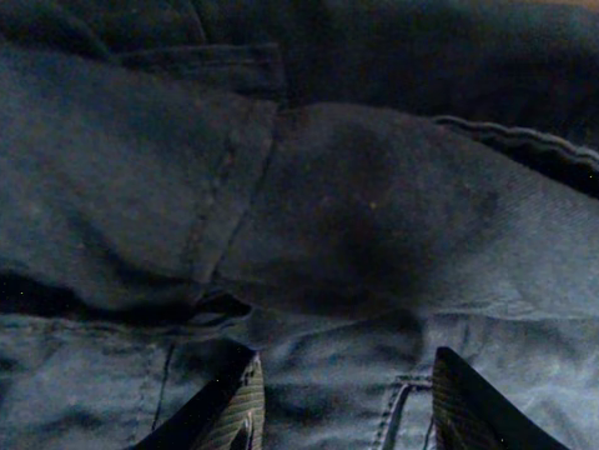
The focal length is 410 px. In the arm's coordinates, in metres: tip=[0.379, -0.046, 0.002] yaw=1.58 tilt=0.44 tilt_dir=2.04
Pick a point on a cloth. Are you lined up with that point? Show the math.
Cloth: at (230, 173)
Spot straight below the gripper: (329, 345)
Gap right in the image ≈ -0.023 m
Gap up in the image ≈ 0.046 m
Image right, in the arm's axes = (cos(yaw), sin(yaw)) = (cos(1.58), sin(1.58)) = (-0.009, 1.000)
Image up, in the arm's axes = (-sin(yaw), cos(yaw)) = (-1.000, -0.009)
Move = gap right × image right + gap up × image up = -0.023 × (-0.009, 1.000) + 0.046 × (-1.000, -0.009) = (-0.046, -0.023) m
New position = tip + move = (0.379, -0.046) + (-0.046, -0.023) = (0.333, -0.069) m
Distance to move = √((-0.046)² + (-0.023)²) = 0.051 m
Lined up (within 0.02 m)? 0.051 ≥ 0.02, so no
